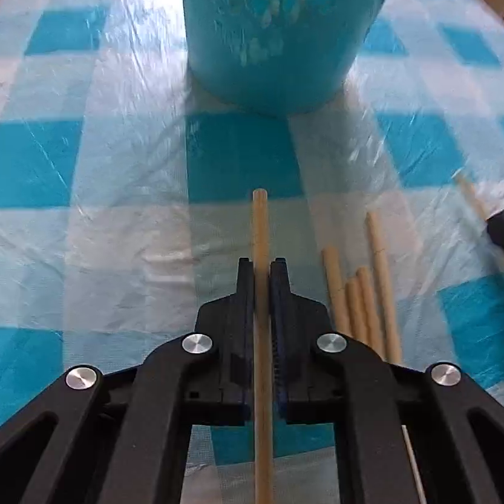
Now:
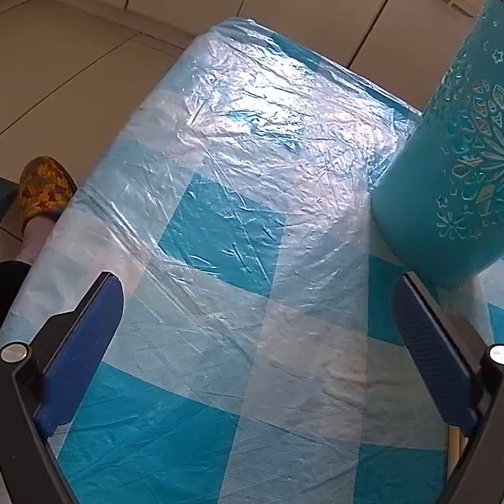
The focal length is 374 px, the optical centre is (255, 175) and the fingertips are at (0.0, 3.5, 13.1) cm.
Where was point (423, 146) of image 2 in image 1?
out of view
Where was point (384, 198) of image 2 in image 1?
[193, 47]
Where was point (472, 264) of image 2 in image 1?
[318, 76]
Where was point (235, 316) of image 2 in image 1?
[41, 237]
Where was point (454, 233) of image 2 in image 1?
[253, 53]
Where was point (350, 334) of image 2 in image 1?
[166, 210]
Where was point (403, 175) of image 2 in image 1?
[193, 15]
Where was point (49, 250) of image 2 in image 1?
out of view
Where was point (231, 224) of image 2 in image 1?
[31, 152]
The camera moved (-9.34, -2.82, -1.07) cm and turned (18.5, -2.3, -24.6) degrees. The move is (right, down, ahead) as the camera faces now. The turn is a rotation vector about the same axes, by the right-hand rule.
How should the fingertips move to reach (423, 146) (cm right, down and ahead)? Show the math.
In image 1: out of view, so can't triangulate
Depth by eye ≈ 20.1 cm
Right of the camera ≈ 9.8 cm
Down from the camera ≈ -1.7 cm
Offset = (right, down, depth) − fingertips = (9.8, -1.7, 20.1) − (0.0, 3.5, 13.1) = (9.8, -5.2, 7.0) cm
Would the fingertips close on that exact spot? no
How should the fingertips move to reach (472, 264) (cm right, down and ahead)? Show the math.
In image 1: (318, 76)
Lens distortion: too large to triangulate
Depth by eye ≈ 19.5 cm
Right of the camera ≈ 13.2 cm
Down from the camera ≈ 5.4 cm
Offset = (right, down, depth) − fingertips = (13.2, 5.4, 19.5) − (0.0, 3.5, 13.1) = (13.2, 1.9, 6.4) cm
Would the fingertips close on that exact spot? no
